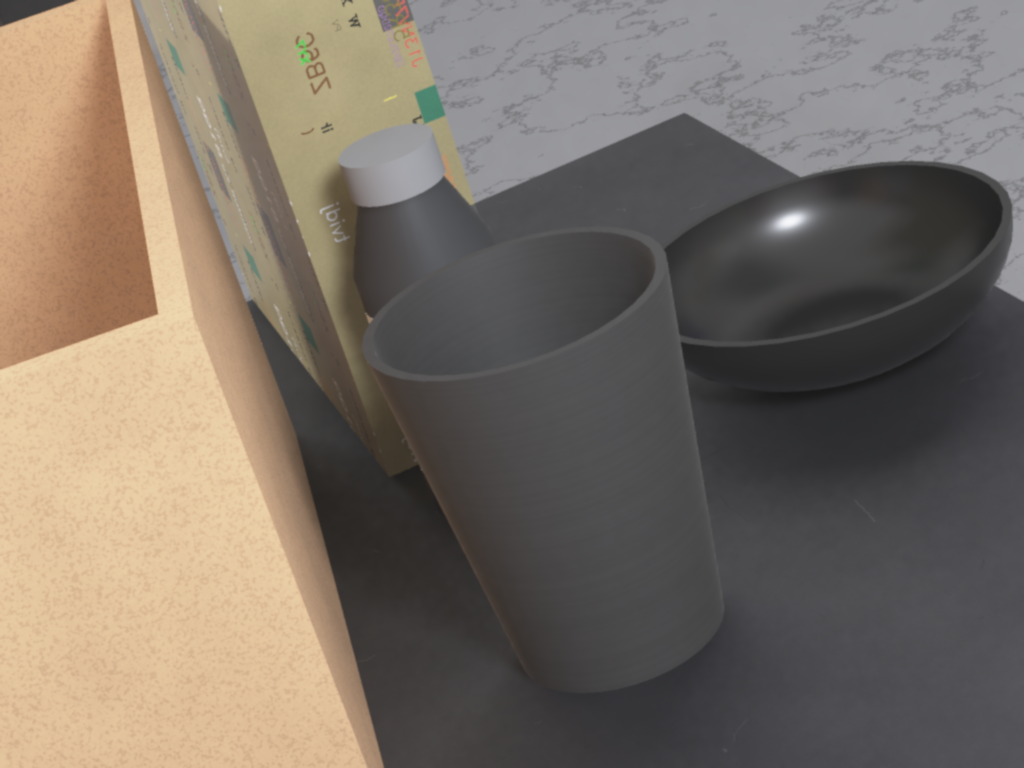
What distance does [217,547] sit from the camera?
25.86 inches

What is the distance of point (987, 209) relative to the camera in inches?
35.77

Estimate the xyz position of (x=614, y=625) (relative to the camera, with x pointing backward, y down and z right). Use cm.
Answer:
(-75.6, 6.5, 2.8)

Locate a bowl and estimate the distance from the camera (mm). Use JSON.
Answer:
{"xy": [836, 273], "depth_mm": 945}

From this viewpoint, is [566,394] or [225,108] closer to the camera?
[566,394]

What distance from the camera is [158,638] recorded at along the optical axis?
0.66 metres

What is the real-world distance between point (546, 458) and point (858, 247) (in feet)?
0.83

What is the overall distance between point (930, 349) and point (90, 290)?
0.911ft

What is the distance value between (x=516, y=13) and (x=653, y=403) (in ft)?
11.20

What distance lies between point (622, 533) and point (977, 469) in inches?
5.10

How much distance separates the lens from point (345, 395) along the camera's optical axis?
3.102 feet

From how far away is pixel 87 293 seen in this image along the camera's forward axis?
936 millimetres

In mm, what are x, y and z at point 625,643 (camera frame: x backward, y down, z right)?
(-759, 70, 31)

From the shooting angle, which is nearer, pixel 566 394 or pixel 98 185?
pixel 566 394

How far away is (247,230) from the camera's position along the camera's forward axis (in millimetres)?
1020

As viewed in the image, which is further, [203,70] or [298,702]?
[203,70]

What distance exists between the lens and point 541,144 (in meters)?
3.59

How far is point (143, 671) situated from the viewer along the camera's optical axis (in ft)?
2.18
